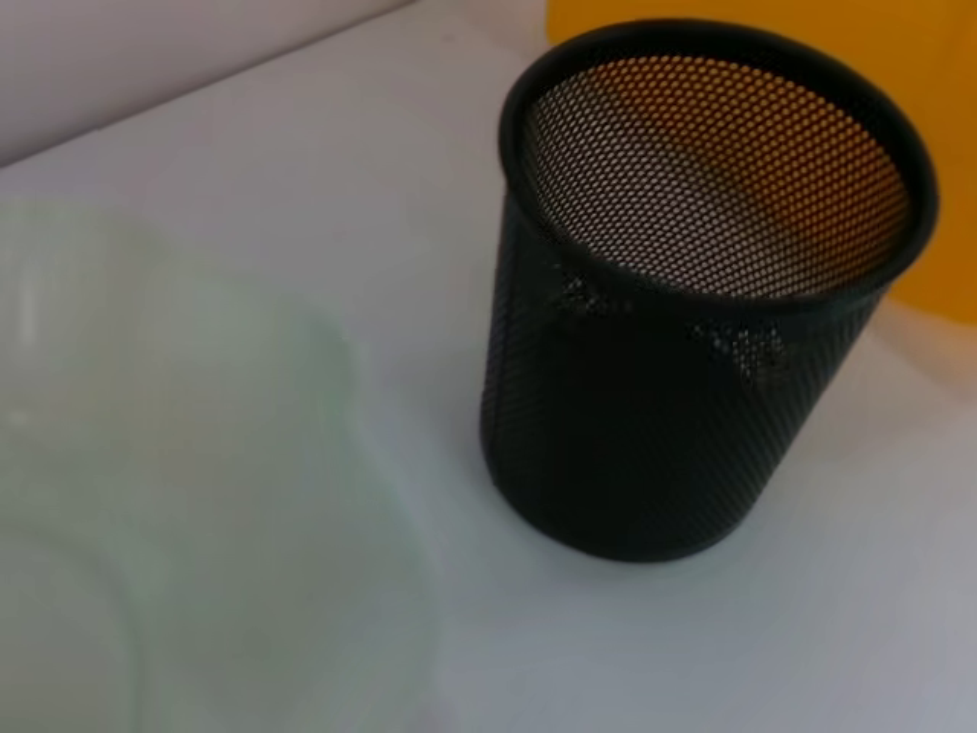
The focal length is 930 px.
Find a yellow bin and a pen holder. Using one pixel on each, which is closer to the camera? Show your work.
Yellow bin: pixel (916, 48), depth: about 23.5 cm
Pen holder: pixel (704, 306), depth: about 15.7 cm
Depths: 15.7 < 23.5
Answer: pen holder
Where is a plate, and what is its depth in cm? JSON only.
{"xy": [183, 503], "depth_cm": 23.6}
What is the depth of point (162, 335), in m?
0.25
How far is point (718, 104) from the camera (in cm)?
21.1
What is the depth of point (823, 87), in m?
0.20
